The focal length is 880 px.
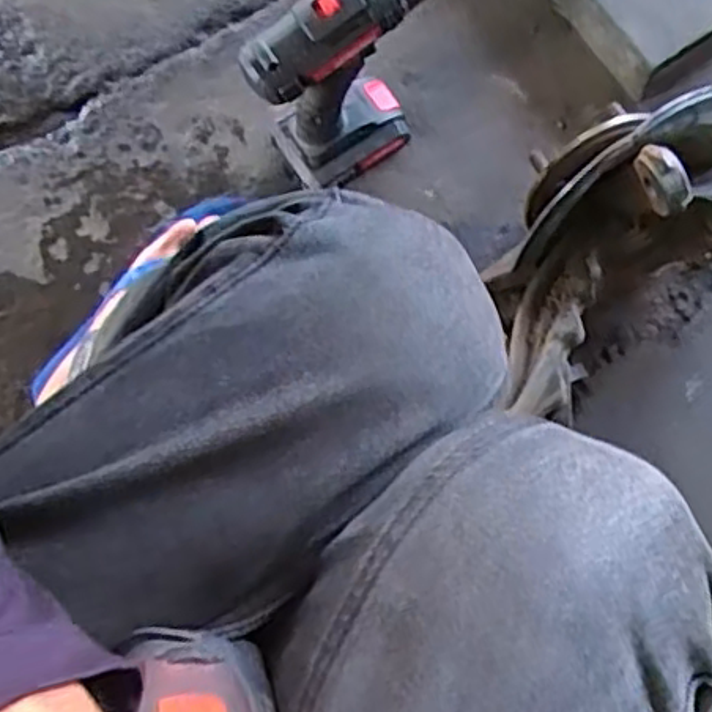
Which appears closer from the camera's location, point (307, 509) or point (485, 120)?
point (307, 509)

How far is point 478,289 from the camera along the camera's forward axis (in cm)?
32.7

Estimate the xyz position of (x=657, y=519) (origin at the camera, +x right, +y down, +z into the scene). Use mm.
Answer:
(91, 49, 265)

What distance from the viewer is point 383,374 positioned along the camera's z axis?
0.298 metres

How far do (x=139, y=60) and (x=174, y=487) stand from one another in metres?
0.643

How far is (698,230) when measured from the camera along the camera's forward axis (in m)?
0.658

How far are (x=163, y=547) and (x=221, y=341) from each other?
6.9 centimetres

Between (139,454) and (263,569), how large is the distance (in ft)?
0.184

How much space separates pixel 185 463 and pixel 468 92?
0.601m

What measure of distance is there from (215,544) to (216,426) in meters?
0.038

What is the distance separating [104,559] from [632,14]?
642 mm

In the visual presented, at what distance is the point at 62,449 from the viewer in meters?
0.315

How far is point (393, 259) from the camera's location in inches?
12.27

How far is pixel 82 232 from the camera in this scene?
799 millimetres

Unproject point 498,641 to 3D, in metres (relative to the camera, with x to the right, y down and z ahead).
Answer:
(0.039, 0.078, 0.248)

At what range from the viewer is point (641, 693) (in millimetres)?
256

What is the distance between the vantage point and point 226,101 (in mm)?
796

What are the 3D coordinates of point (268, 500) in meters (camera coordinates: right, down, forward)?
(-0.028, 0.046, 0.297)

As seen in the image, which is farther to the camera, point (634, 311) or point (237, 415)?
point (634, 311)

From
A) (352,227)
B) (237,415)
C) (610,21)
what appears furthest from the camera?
(610,21)

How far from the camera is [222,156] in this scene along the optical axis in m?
0.803

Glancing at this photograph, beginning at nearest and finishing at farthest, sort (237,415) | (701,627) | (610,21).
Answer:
(701,627) < (237,415) < (610,21)

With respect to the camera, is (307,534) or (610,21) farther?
(610,21)
